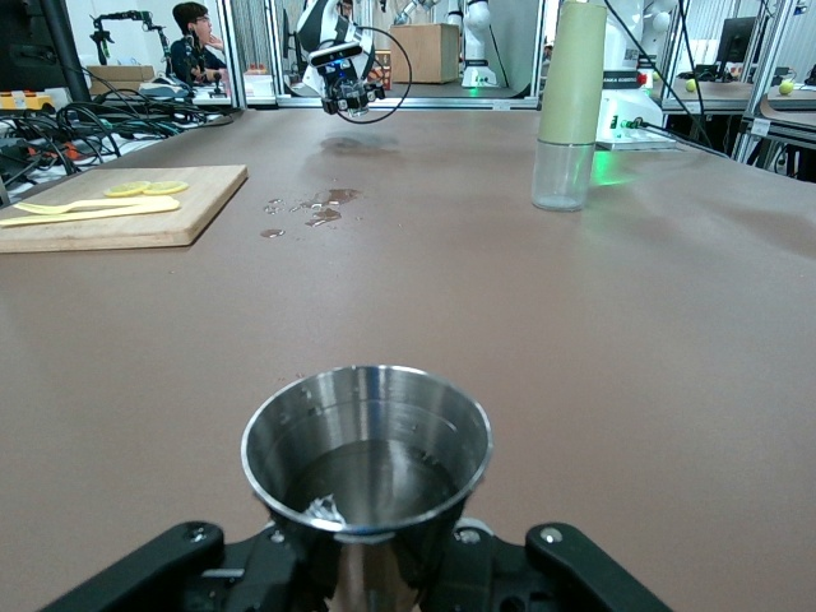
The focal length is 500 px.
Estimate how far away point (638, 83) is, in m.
1.035
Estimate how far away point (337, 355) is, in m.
0.337
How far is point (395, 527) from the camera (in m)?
0.083
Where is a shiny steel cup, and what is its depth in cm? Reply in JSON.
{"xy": [366, 458], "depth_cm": 12.1}
